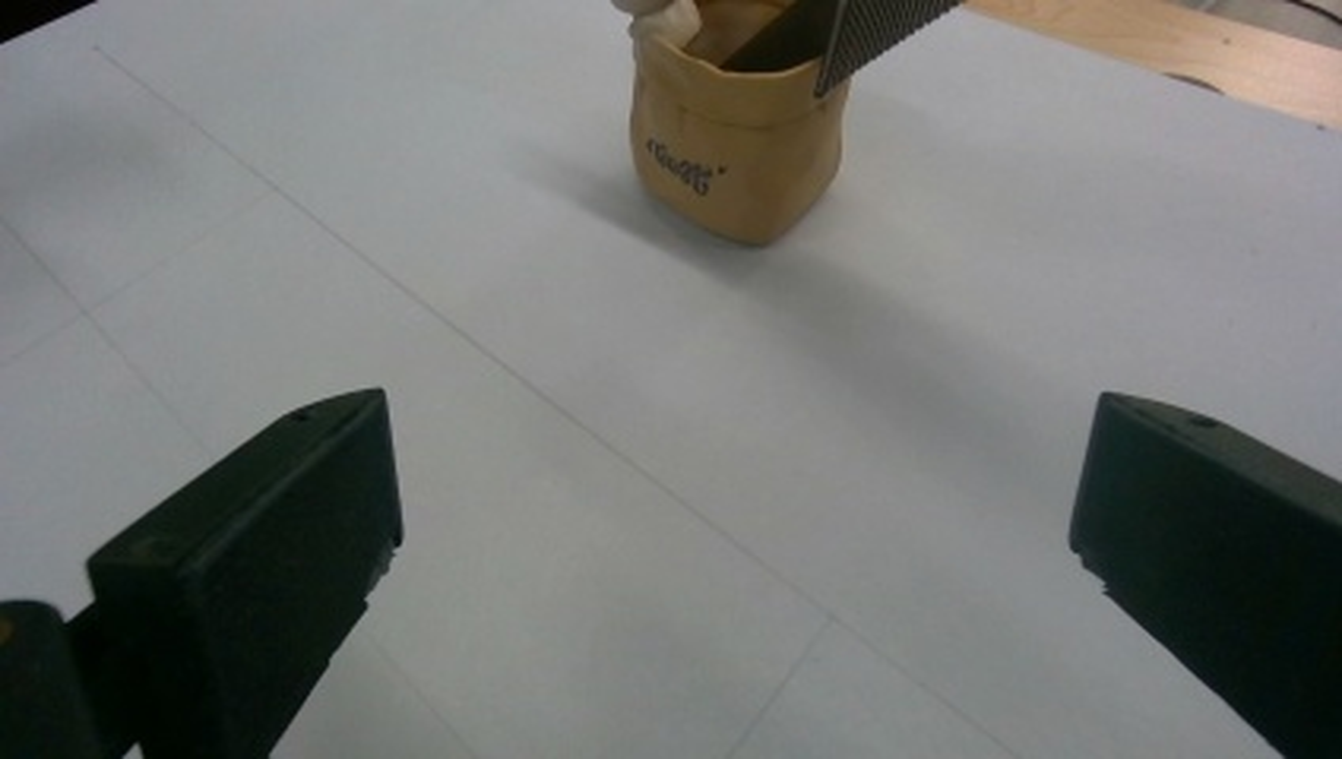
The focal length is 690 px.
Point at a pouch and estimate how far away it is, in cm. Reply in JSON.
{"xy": [732, 134], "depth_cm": 23.0}
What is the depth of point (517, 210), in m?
0.30
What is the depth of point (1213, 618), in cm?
7.3
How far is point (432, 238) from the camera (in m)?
0.29
